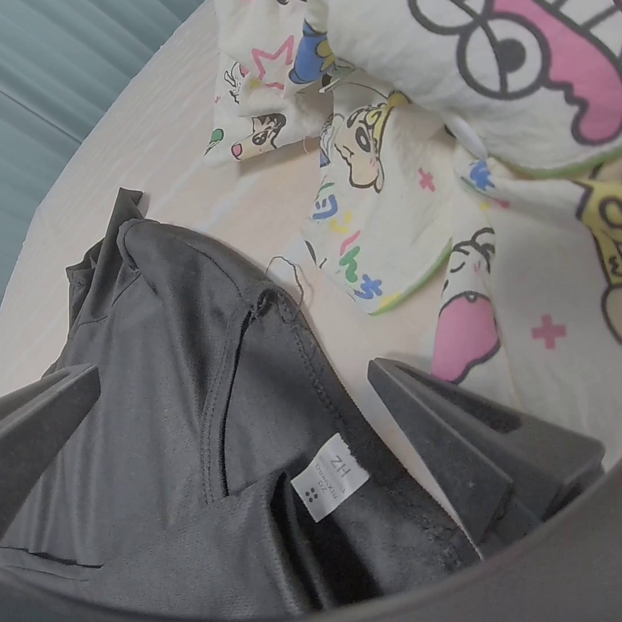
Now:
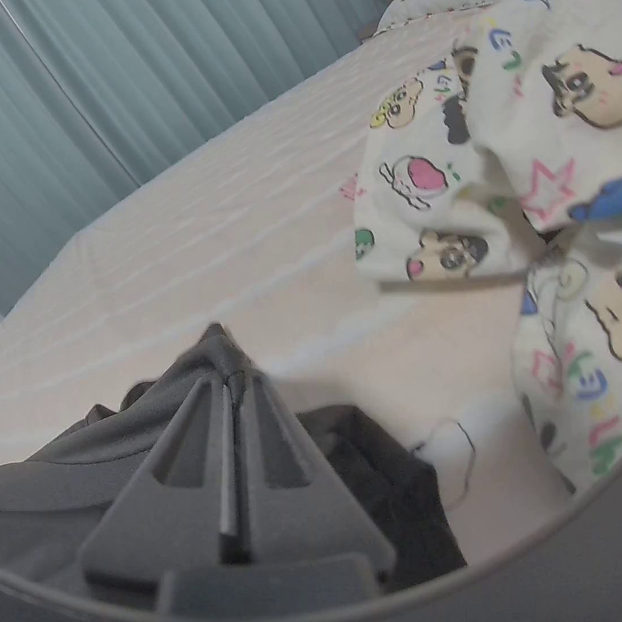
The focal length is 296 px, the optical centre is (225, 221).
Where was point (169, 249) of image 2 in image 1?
[107, 191]
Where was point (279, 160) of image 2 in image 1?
[182, 85]
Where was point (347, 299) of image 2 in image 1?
[217, 187]
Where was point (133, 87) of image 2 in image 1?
[47, 49]
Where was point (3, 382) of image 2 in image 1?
[12, 353]
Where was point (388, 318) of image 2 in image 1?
[241, 193]
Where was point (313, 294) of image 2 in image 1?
[197, 191]
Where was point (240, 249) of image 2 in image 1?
[153, 172]
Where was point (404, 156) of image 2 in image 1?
[238, 61]
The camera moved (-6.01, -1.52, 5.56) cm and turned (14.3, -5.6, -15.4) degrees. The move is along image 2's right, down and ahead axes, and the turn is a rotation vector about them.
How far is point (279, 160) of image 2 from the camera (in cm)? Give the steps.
Match in image 1: (182, 85)
Lens distortion: too large to triangulate
Depth by eye ≈ 44.0 cm
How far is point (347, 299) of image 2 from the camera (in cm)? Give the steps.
Match in image 1: (217, 187)
Lens distortion: too large to triangulate
Depth by eye ≈ 17.3 cm
